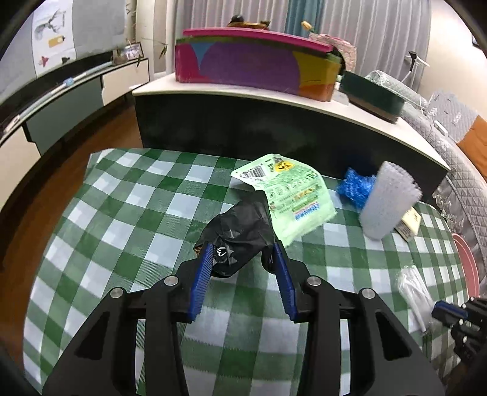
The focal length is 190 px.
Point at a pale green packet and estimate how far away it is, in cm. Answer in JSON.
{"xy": [296, 191], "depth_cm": 19.8}
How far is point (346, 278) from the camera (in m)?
0.16
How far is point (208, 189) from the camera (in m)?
0.23
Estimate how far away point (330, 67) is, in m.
0.19
